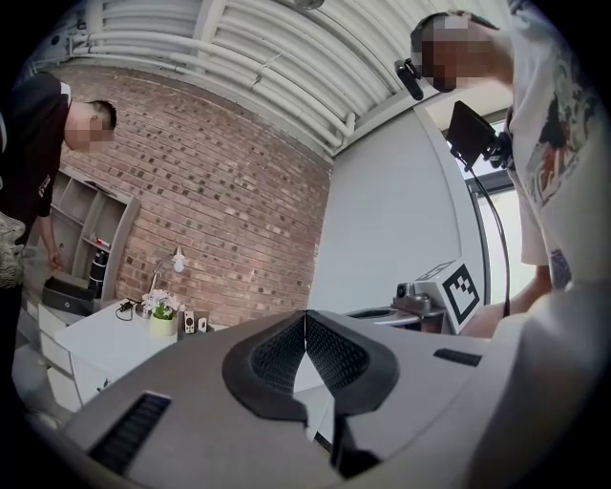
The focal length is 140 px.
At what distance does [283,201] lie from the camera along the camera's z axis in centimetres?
118.5

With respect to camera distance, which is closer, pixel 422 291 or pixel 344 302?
pixel 422 291

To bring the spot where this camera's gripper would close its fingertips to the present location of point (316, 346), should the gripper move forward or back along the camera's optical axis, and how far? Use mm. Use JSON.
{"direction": "back", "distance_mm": 25}

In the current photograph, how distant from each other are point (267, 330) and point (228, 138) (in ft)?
4.599

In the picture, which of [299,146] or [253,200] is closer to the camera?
[253,200]

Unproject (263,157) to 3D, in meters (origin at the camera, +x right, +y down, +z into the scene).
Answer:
(-0.353, -0.742, 1.125)

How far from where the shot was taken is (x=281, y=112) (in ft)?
3.597

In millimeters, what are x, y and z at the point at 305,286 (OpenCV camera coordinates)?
(3, 379, 1212)

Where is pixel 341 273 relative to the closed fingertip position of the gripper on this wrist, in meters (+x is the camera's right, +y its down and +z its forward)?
(0.273, 0.188, 0.960)

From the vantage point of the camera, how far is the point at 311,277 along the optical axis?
1.261m

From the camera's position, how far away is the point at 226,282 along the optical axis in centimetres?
86.7

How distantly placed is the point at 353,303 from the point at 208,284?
95.9cm

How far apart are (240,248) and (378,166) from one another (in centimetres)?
132.4

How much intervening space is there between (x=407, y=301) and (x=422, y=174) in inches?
42.78

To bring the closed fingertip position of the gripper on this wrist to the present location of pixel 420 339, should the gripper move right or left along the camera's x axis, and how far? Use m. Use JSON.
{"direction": "right", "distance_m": 0.049}

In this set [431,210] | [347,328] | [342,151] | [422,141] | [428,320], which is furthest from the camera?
[342,151]

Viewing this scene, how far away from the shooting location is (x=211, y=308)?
2.581 ft

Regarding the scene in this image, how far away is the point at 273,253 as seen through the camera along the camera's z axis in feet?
3.563

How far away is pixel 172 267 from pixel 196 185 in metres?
0.556

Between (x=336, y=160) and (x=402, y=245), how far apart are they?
1.347m

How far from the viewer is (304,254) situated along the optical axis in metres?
1.246

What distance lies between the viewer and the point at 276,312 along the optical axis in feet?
3.397

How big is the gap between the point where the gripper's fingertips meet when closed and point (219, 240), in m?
0.955

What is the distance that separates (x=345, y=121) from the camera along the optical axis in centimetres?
128.8

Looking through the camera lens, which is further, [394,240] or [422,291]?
[394,240]

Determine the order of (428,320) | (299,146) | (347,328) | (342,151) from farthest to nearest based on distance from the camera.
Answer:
1. (342,151)
2. (299,146)
3. (428,320)
4. (347,328)

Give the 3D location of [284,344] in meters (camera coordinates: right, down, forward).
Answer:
(-0.012, 0.060, 0.074)
